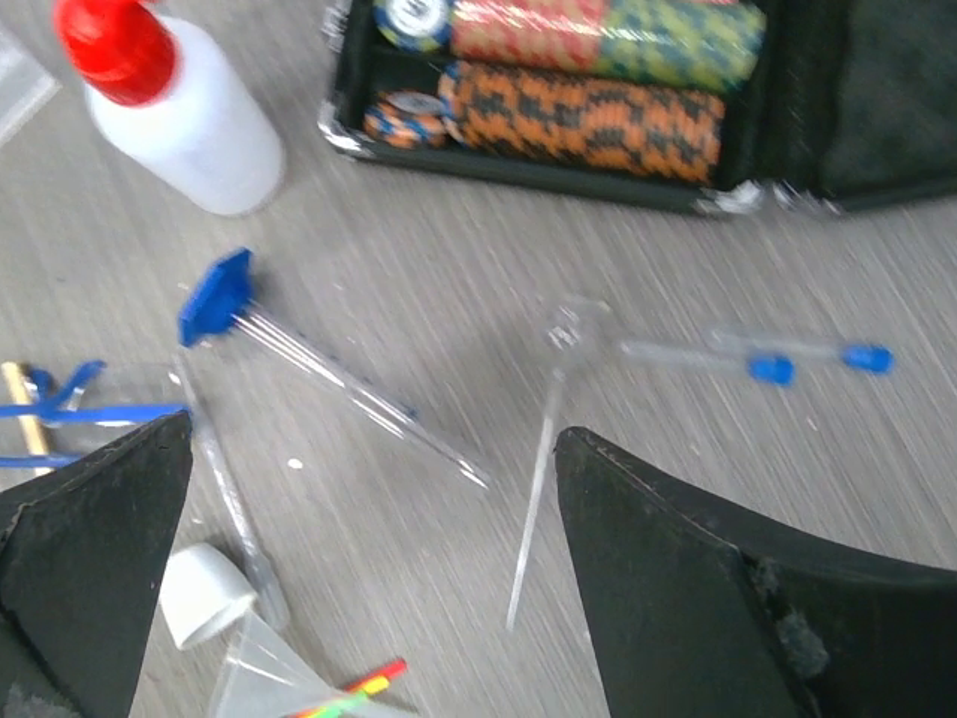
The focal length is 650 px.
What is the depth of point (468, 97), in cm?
30.1
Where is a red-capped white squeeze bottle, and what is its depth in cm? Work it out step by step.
Location: (175, 111)
Opposite edges: (108, 138), (226, 58)
Size in pixels = √((226 - 108)² + (138 - 58)²) = 143 px
Physical size ≈ 5.6 cm
Depth = focal length · physical size / size in pixels = 650 · 5.6 / 143 = 25.5 cm
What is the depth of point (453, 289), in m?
0.339
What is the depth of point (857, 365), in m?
0.311
